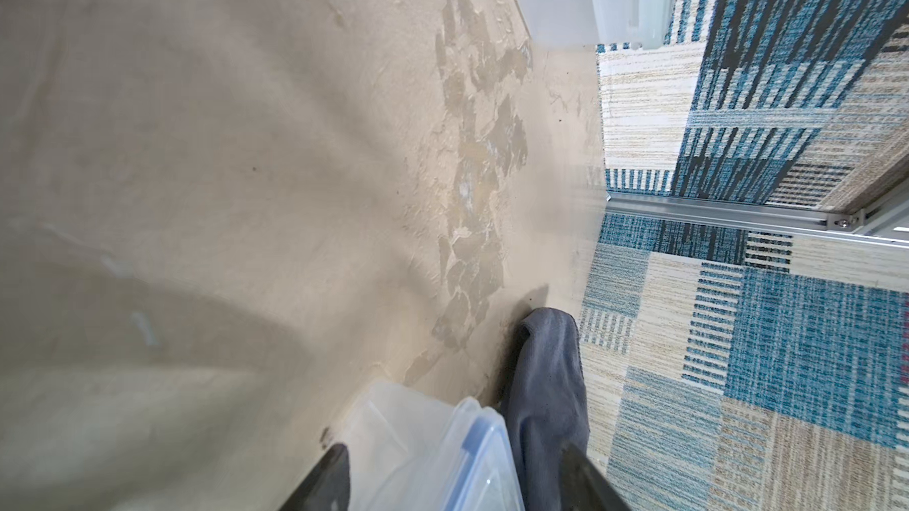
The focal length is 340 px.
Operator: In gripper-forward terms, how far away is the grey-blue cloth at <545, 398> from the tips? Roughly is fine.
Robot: About 14 centimetres
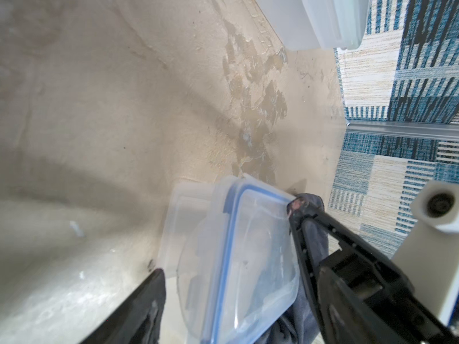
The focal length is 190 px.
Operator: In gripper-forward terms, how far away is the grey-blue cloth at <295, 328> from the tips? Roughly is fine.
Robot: About 7 centimetres
